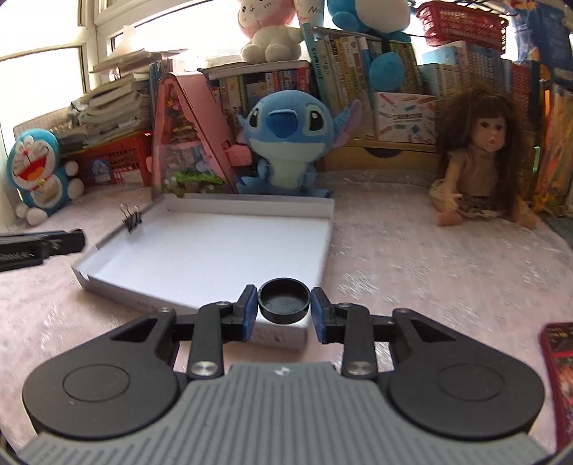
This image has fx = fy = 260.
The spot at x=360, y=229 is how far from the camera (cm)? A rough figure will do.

roughly 36 cm

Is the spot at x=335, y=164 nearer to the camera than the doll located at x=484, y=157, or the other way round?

the doll located at x=484, y=157

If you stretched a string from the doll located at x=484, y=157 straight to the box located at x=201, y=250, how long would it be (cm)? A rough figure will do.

roughly 47 cm

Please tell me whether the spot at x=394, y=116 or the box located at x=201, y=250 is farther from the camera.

the spot at x=394, y=116

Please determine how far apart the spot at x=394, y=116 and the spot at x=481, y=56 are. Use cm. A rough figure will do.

roughly 27 cm

